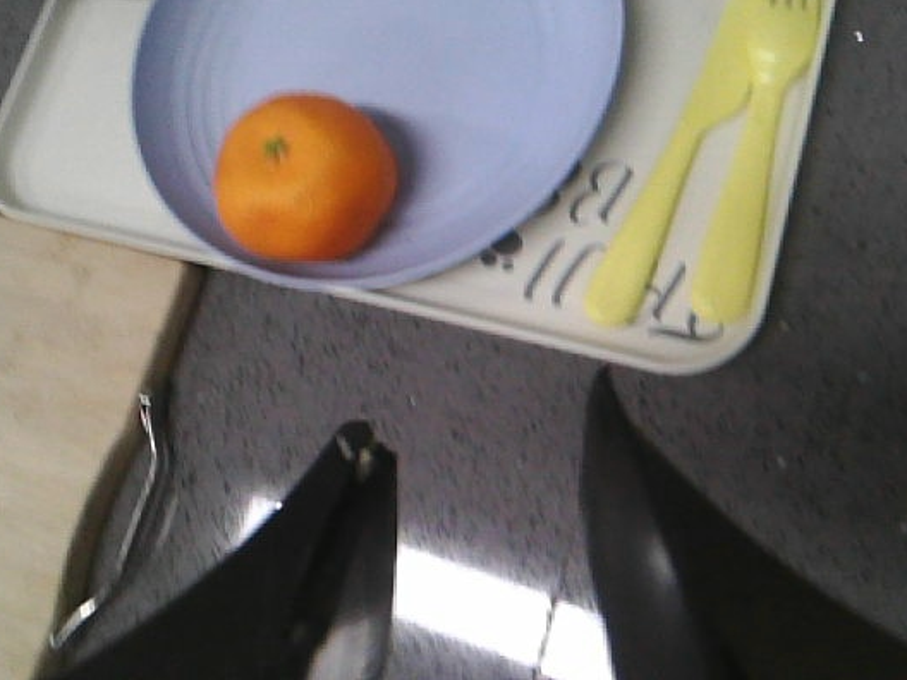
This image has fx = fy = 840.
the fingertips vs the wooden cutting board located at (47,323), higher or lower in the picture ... Lower
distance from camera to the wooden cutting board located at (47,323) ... 384 mm
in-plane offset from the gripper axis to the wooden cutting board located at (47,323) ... Left 194 mm, down 96 mm
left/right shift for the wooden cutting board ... Left 194 mm
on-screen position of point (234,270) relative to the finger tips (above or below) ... Above
